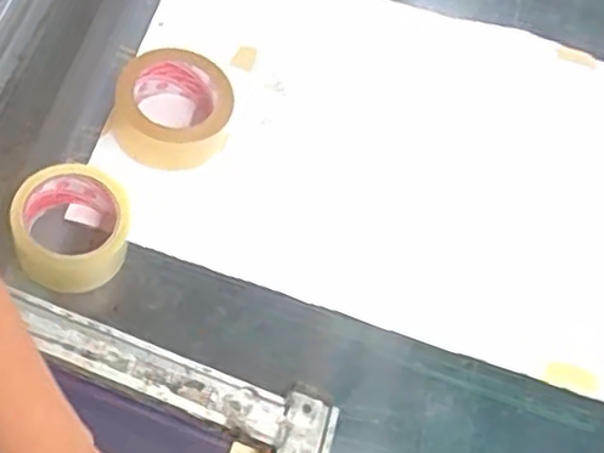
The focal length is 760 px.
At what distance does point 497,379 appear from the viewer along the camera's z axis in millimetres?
684

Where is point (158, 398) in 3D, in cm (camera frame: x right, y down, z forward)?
(-11.0, 13.1, 56.6)

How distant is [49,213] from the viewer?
65.0 centimetres

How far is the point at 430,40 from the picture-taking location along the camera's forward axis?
2.871 ft

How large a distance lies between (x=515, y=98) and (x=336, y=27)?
8.14 inches

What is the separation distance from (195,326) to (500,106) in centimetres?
43.6

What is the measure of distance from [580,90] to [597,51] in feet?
0.150

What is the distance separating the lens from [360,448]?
0.626 m

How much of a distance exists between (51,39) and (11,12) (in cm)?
4.8

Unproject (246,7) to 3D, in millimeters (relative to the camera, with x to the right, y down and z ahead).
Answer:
(-64, -230, 810)

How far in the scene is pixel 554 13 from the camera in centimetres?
93.0

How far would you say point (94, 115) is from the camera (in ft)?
2.309

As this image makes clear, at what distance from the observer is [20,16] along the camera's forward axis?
0.727 m

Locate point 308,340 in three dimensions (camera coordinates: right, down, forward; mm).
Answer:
(0, 95, 651)

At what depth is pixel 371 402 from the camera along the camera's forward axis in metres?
0.643

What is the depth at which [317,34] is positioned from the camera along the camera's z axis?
817 millimetres

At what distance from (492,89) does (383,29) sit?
0.133 m
